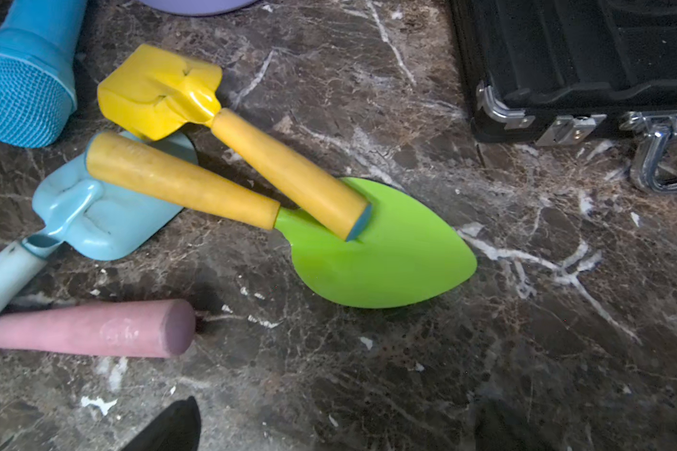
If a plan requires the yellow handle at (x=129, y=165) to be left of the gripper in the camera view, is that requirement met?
yes
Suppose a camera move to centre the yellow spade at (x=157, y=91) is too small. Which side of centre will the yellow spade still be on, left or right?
left
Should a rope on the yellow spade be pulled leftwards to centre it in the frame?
no
